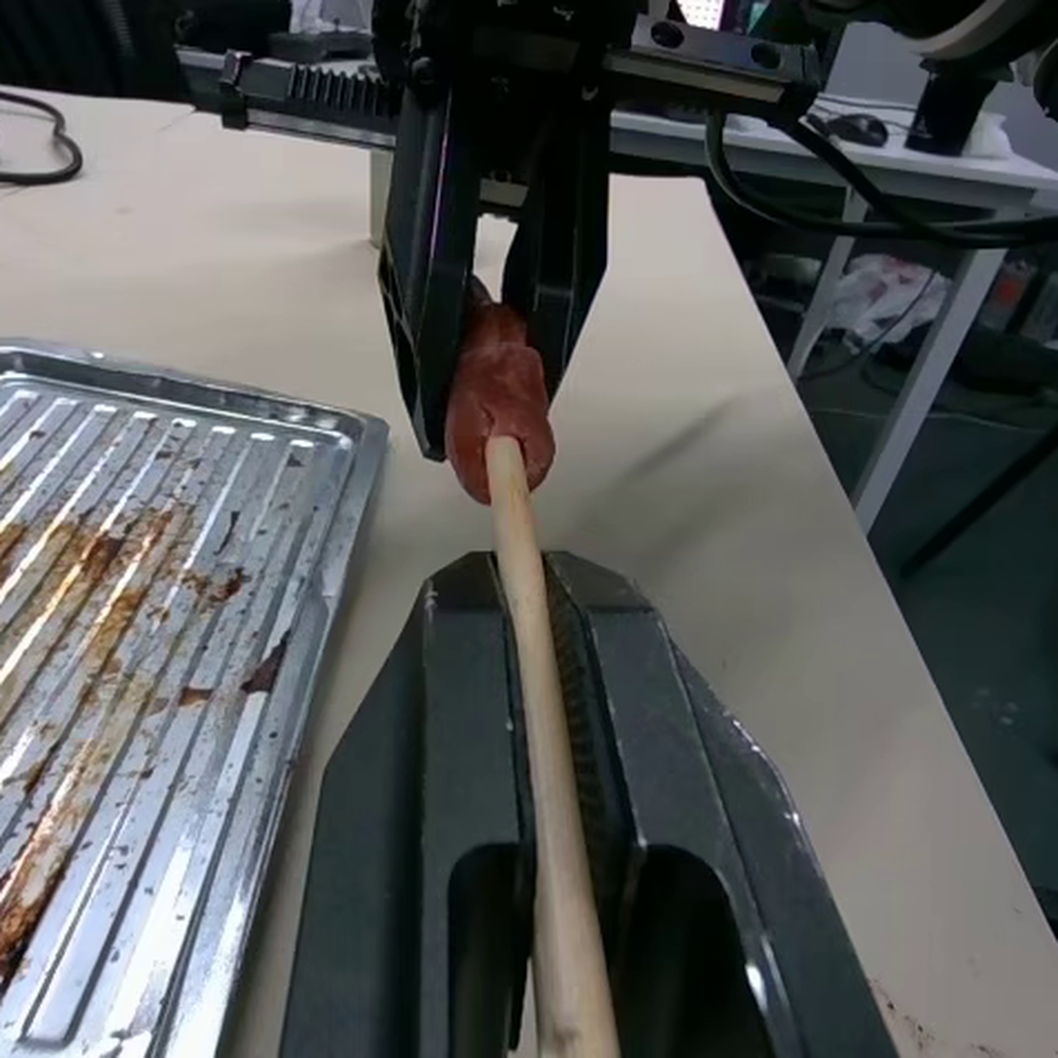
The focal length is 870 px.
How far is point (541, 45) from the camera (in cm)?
15.7
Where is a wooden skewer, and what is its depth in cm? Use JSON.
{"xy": [572, 974], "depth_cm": 6.0}
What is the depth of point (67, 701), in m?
0.178
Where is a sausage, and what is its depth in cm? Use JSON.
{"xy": [496, 390], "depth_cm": 14.4}
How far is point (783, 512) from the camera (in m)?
0.283
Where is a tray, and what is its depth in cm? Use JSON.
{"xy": [43, 596], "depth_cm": 20.3}
